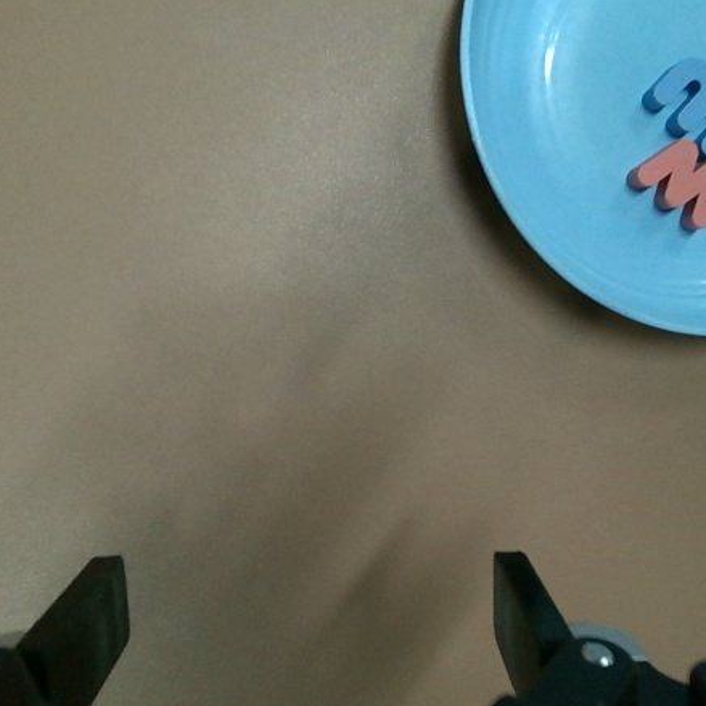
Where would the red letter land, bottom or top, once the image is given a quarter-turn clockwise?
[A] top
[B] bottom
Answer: B
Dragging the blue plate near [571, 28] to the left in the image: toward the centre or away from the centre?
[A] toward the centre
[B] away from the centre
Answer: A
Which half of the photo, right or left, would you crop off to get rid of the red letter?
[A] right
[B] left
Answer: A
